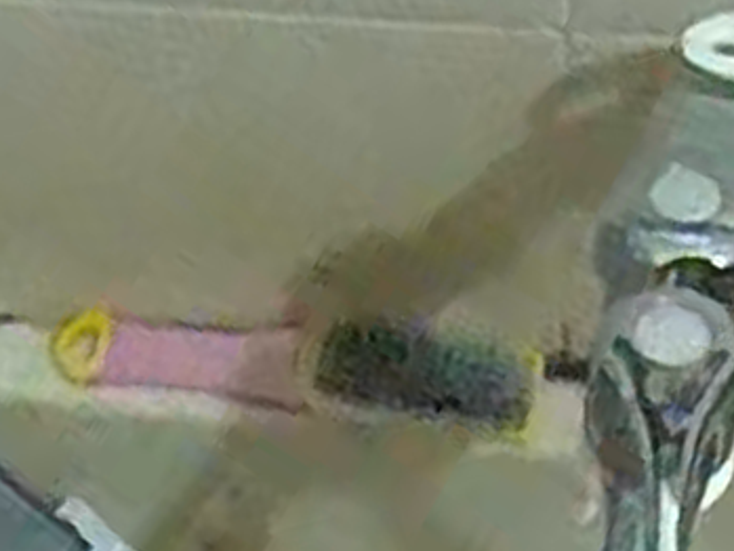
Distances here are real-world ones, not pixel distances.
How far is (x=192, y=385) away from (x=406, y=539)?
14.0 cm

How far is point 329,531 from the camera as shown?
69.5 centimetres

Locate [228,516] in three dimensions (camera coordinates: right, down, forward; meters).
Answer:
(-0.059, 0.103, 0.691)

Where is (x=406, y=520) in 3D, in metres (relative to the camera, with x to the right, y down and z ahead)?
(0.017, 0.106, 0.692)

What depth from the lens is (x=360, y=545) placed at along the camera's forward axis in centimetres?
69.5

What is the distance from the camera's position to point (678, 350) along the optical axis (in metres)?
0.290

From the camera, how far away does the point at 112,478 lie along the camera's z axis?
26.50 inches

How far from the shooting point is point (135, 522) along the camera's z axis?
0.675 m

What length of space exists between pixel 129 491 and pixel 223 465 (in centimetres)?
4.1

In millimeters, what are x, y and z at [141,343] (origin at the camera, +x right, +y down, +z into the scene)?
(-85, 26, 606)

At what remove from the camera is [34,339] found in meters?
0.612

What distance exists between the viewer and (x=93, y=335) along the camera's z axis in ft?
1.981

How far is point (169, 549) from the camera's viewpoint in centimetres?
68.5

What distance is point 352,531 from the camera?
2.278ft
